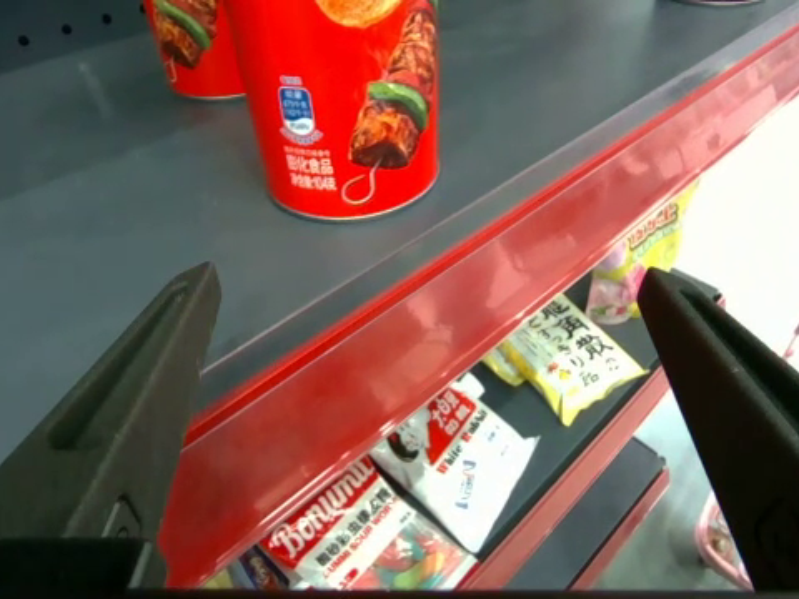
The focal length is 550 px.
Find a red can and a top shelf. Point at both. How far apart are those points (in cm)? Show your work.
Red can: at (343, 100), depth: about 16.4 cm
Top shelf: at (62, 233), depth: about 20.1 cm
Difference across the image: about 11.4 cm
Depth difference = 20.1 - 16.4 = 3.7 cm
Distance = sqrt(difference across the image^2 + depth difference^2) = sqrt(11.4^2 + 3.7^2) = 12.0 cm
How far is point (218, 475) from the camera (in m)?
0.141
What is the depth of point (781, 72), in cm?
31.7
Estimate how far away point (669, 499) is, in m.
1.052
